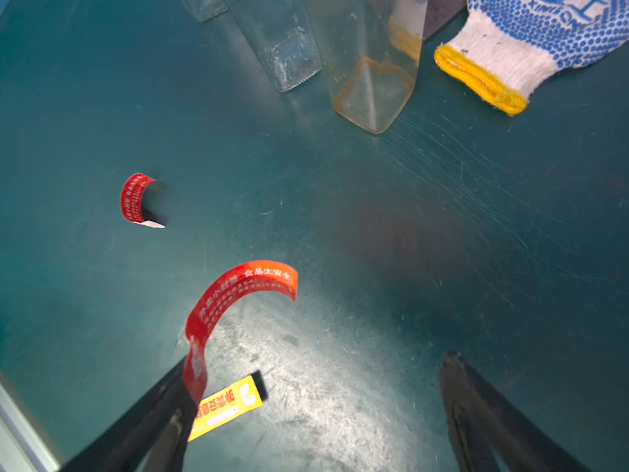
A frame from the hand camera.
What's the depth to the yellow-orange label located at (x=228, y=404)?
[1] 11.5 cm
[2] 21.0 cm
2
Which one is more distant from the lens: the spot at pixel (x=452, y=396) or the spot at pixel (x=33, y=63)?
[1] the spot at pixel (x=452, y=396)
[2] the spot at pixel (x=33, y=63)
2
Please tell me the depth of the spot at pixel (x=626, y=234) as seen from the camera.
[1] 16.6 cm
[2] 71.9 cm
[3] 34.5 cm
1
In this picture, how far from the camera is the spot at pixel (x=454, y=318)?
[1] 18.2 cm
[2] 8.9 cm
1
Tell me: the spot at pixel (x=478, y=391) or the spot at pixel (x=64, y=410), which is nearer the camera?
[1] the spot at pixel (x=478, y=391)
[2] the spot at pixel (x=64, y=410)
1
